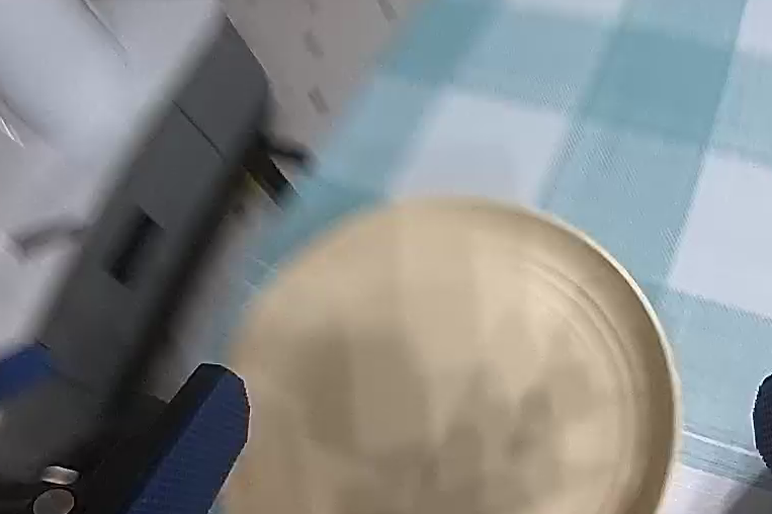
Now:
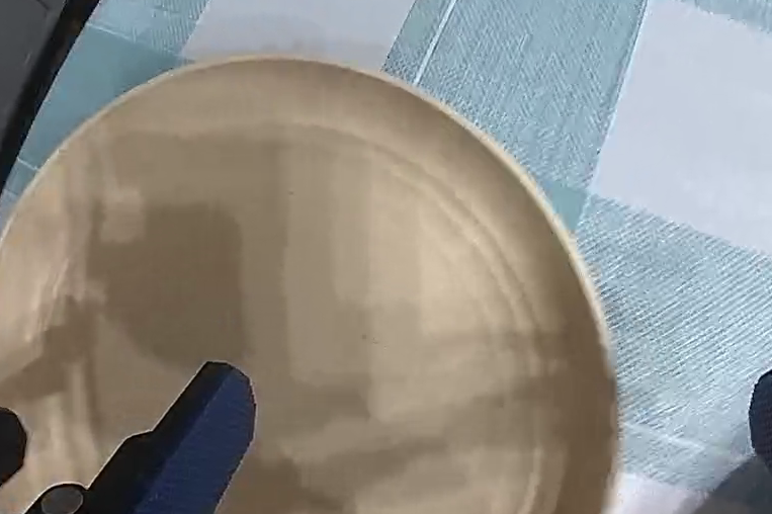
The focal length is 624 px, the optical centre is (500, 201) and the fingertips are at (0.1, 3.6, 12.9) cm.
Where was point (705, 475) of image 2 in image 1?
[748, 471]
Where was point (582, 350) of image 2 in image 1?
[657, 378]
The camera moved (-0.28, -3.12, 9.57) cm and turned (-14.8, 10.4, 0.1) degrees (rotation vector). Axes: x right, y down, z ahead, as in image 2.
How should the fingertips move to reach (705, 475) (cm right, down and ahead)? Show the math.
Same point in image 1: (748, 471)
Lens distortion: too large to triangulate
Depth by eye: about 15.9 cm
Right of the camera: about 5.9 cm
Down from the camera: about 7.8 cm
Offset = (right, down, depth) - fingertips = (5.9, 7.8, 15.9) - (0.1, 3.6, 12.9) = (5.8, 4.2, 3.0) cm
Between the fingers? no
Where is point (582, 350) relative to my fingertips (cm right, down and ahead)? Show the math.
Same point in image 1: (657, 378)
Lens distortion: small
Corrected for the turn = (657, 378) rotated by (14.8, -10.4, -0.1) degrees = (537, 209)
Disparity in y = 209 - 350 = -141 px
Pixels from centre = 209 - 201 = 8 px
Depth = (focal length * move down - pixels from centre * move ahead) / disparity = (624 * (-3.12) - 8 * 9.57) / (-141) = (-1946.88 - 76.56) / (-141) = -2023.44 / (-141) = 14.4 cm
Right of the camera = (x - centre x) * depth / focal length = (582 - 500) * 14.4 / 624 = 1.9 cm
Down from the camera = (y - centre y) * depth / focal length = (350 - 201) * 14.4 / 624 = 3.4 cm
Offset = (right, down, depth) - fingertips = (1.9, 3.4, 14.4) - (0.1, 3.6, 12.9) = (1.8, -0.2, 1.5) cm
Between the fingers? maybe
